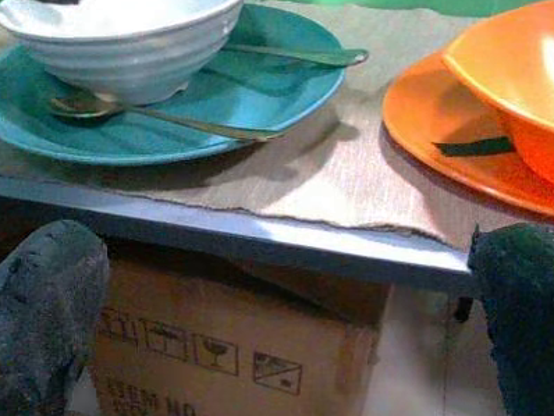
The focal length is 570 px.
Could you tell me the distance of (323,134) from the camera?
0.348 m

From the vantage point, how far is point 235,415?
23.96 inches

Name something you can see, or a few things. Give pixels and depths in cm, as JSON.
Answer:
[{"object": "cardboard box", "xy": [224, 412], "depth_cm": 61.3}]

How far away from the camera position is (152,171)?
1.032 ft

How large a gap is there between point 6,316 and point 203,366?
52.2 cm

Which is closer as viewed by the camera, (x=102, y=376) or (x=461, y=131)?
(x=461, y=131)

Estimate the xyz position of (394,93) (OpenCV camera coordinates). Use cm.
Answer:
(7.6, -7.4, 37.1)

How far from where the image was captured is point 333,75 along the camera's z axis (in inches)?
13.58

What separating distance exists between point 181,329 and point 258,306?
0.328 ft

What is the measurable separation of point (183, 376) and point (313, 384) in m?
0.151

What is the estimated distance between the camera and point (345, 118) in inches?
14.31

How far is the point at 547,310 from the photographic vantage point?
0.255ft

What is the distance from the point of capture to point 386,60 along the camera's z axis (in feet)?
1.441

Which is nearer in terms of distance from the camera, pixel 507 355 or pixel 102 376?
pixel 507 355

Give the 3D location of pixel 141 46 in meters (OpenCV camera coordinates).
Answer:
(-0.076, -0.090, 0.312)

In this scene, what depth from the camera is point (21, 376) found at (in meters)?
0.067

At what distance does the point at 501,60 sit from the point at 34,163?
0.919ft

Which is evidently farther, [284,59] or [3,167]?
[284,59]
